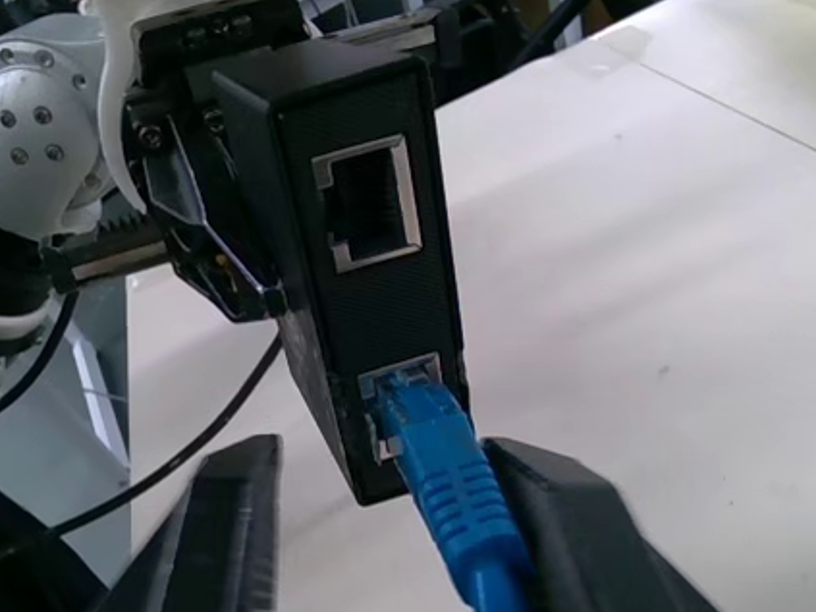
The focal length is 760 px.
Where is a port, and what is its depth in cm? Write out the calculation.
Position in the image: (363, 182)
Opposite edges: (357, 145), (382, 261)
Size in the image = √((382 - 357)² + (261 - 145)²) = 119 px
Physical size ≈ 1.5 cm
Depth = focal length × physical size / size in the image = 760 × 1.5 / 119 = 9.6 cm
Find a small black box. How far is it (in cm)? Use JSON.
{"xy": [328, 120], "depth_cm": 9.5}
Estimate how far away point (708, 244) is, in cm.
33.6
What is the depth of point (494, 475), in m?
0.09
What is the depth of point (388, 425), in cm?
10.4
